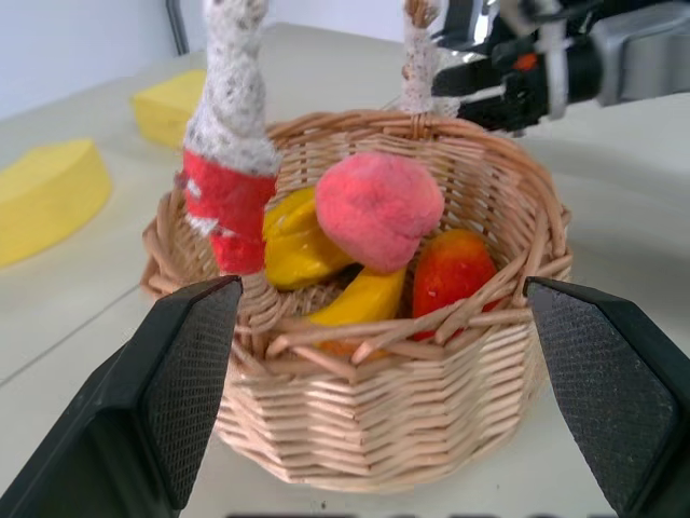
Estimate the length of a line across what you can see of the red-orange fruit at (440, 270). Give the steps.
Actual size ≈ 4.6 cm
Edge pixels: (412, 282), (488, 251)
Size in the image = √((488 - 412)² + (282 - 251)²) = 82 px
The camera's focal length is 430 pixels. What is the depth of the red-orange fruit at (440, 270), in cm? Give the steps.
Distance from the camera = focal length × actual size / size in the image = 430 × 4.6 / 82 = 24.1 cm
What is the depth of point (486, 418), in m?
0.189
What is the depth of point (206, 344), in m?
0.080
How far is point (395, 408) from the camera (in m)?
0.157
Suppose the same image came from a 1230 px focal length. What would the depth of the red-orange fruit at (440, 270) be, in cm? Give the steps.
Distance from the camera = focal length × actual size / size in the image = 1230 × 4.6 / 82 = 69.0 cm
